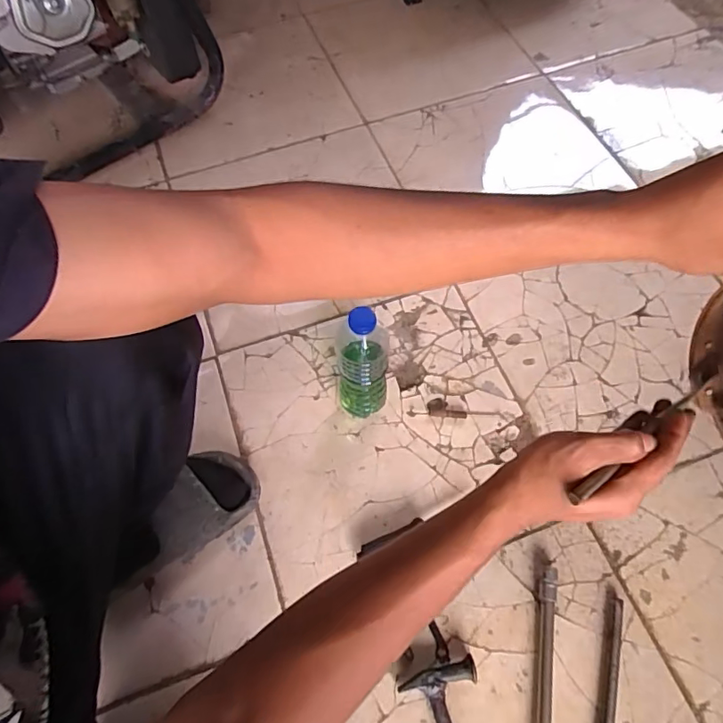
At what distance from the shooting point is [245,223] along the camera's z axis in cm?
31.1

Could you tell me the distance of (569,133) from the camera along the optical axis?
39.11 inches

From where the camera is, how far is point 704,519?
65.7cm

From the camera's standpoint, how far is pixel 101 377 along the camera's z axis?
0.995 feet

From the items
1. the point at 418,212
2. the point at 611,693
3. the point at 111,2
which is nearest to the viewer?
the point at 418,212

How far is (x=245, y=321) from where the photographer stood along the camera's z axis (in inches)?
31.33

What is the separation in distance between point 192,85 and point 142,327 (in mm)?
876

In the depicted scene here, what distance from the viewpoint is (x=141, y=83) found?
99.8cm

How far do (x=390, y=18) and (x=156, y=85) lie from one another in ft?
1.64

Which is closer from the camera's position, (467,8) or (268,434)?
(268,434)

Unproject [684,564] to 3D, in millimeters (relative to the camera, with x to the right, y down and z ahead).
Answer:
(397, 250, 632)

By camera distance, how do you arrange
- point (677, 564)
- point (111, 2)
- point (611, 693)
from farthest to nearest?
point (111, 2)
point (677, 564)
point (611, 693)

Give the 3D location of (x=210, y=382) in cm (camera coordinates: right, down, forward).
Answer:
(-22.0, 3.0, 74.9)

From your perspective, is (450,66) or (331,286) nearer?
(331,286)

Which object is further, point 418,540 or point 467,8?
point 467,8

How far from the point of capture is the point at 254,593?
633mm

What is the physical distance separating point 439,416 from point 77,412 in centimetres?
50.9

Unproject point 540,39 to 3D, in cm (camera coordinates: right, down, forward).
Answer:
(37.0, -66.4, 106.1)

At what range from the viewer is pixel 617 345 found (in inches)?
30.62

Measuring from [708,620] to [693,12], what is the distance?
1194 mm

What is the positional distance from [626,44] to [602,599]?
1052 millimetres

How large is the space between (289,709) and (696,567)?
55.7 centimetres

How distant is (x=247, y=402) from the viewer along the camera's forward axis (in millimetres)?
738
